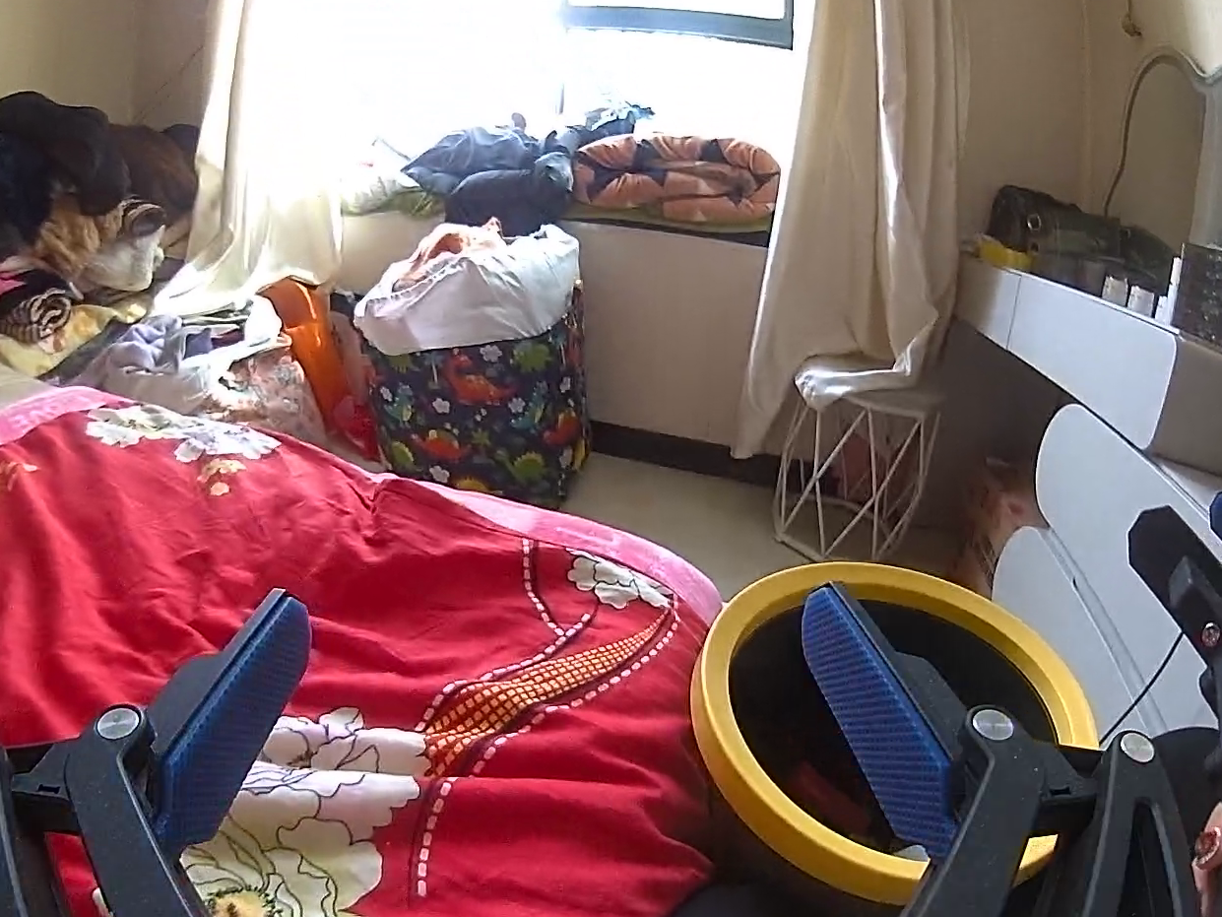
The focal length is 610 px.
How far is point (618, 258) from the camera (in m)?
1.516
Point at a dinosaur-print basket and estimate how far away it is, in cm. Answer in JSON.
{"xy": [481, 417], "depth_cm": 129.6}
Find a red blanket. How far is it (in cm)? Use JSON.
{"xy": [470, 808], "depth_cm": 22.9}
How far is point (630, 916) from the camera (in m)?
0.200
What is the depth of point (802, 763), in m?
0.431
